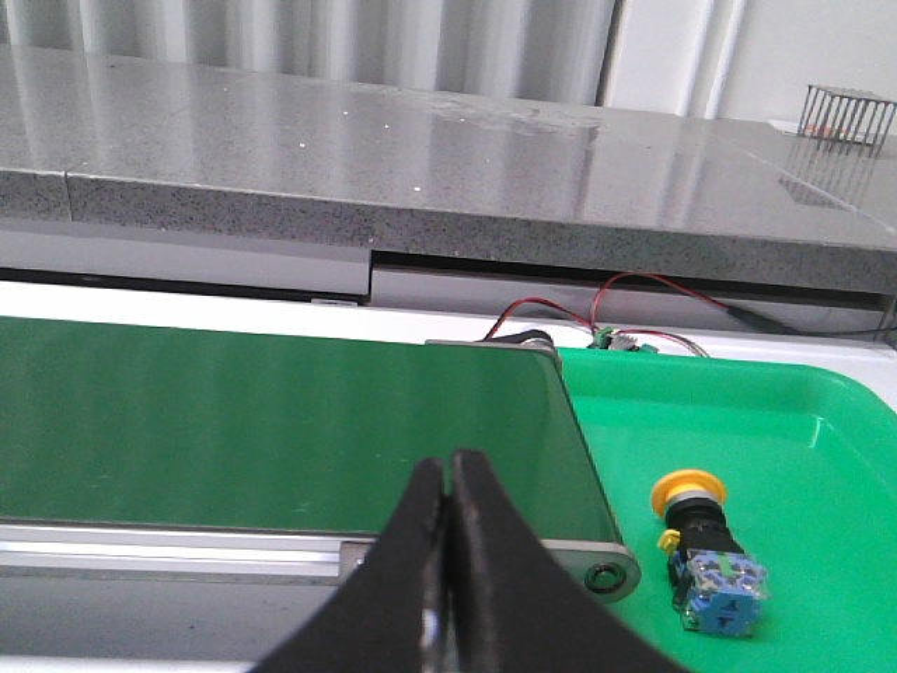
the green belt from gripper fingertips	21.6 cm.
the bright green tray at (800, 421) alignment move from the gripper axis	Right: 24.3 cm, down: 16.5 cm.
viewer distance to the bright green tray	48.5 cm.
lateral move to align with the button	Right: 11.8 cm.
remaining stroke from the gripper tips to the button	17.1 cm.
